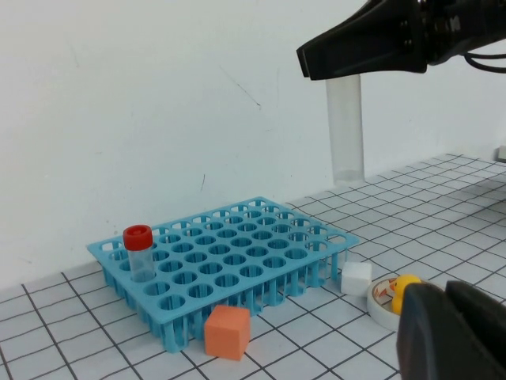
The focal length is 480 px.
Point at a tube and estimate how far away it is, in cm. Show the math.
Pixel: (345, 127)
Opposite edges: (328, 131), (362, 129)
Apparent size = √((362 − 328)² + (131 − 129)²) = 34 px
Physical size ≈ 2.5 cm
Depth = focal length × physical size ÷ apparent size = 480 × 2.5 ÷ 34 = 35.3 cm
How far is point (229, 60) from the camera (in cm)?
72.2
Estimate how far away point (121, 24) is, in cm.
60.6
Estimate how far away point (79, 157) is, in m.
0.62
